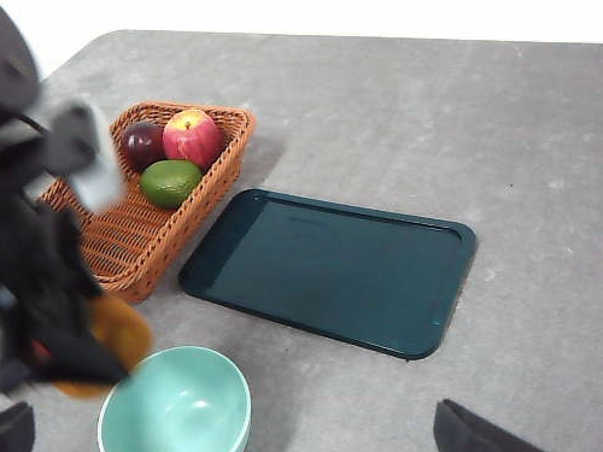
What's the real length of the plate, longest dimension (mm)? Digits only.
Answer: 268
How far does the camera sit from the plate (mm)? Digits only.
Answer: 535
the bowl vs the desk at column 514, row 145, which is further away
Answer: desk
